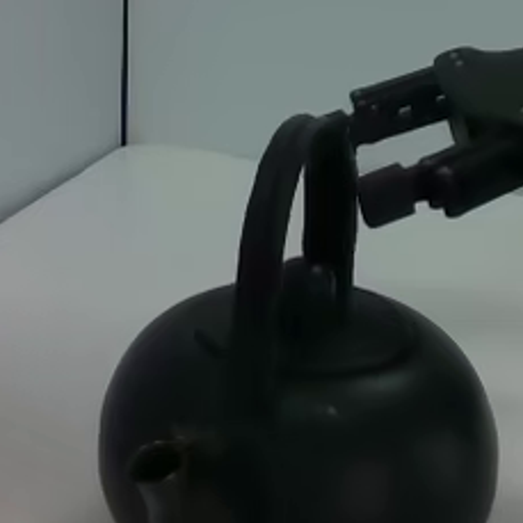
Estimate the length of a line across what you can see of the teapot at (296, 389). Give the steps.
True span ≈ 12.2 cm
Opposite edges: (103, 487), (431, 322)
Apparent span = √((431 − 103)² + (487 − 322)²) = 367 px
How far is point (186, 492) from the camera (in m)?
0.387
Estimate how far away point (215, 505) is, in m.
0.406
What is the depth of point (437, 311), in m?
0.693
